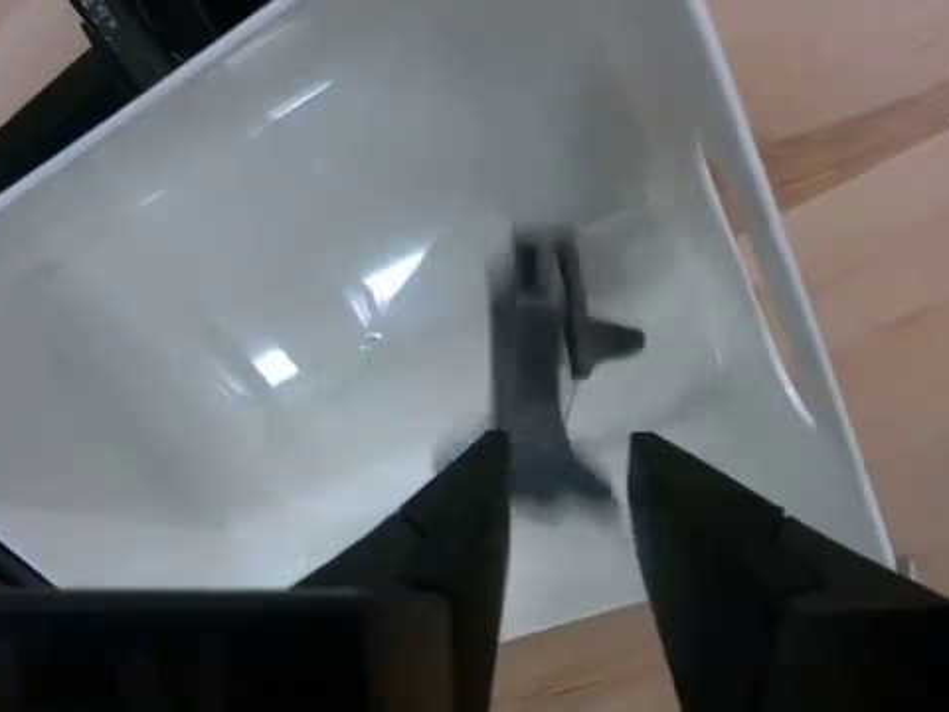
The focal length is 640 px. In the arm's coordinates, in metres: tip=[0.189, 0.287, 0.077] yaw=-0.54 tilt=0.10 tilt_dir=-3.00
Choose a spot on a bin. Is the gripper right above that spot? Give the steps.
Bin: at (180, 396)
Where the gripper would land: (579, 323)
Gap right in the picture ≈ -0.123 m
Gap up in the picture ≈ -0.027 m
Picture right, in the arm's axes = (cos(yaw), sin(yaw)) = (cos(-0.54), sin(-0.54)) = (0.858, -0.514)
Picture up, in the arm's axes = (-sin(yaw), cos(yaw)) = (0.514, 0.858)
Move = gap right * picture right + gap up * picture up = -0.123 * (0.858, -0.514) + (-0.027) * (0.514, 0.858) = (-0.119, 0.040) m
Target = tip + move = (0.189, 0.287) + (-0.119, 0.040) = (0.070, 0.327) m
Distance to move = sqrt((-0.119)^2 + 0.040^2) = 0.126 m
Lined up (within 0.02 m)? 0.126 >= 0.02, so no
